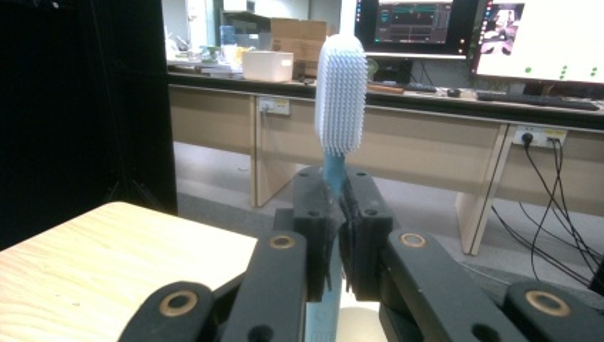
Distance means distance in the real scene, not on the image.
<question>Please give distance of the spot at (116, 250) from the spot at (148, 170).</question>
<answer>Estimated: 981 mm.</answer>
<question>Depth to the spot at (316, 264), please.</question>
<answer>I'd say 78 mm.</answer>
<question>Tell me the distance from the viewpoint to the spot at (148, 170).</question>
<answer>1337 mm or so.</answer>
